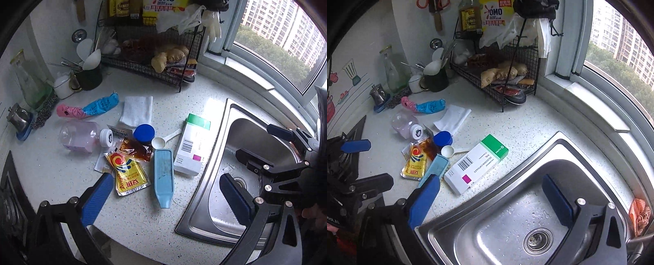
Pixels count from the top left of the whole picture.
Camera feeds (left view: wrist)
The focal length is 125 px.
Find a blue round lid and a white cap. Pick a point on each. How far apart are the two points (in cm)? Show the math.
Blue round lid: pixel (143, 133), depth: about 26.1 cm
White cap: pixel (106, 138), depth: about 22.6 cm
Difference in the image plane: about 7.1 cm
Depth difference = 26.1 - 22.6 = 3.5 cm
Distance = sqrt(difference in the image plane^2 + depth difference^2) = sqrt(7.1^2 + 3.5^2) = 7.9 cm
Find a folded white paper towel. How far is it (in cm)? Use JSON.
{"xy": [136, 111], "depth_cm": 30.2}
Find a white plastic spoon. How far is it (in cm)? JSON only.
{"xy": [161, 140], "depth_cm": 27.0}
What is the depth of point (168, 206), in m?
0.192
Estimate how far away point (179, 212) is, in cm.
21.1
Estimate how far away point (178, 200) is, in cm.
22.2
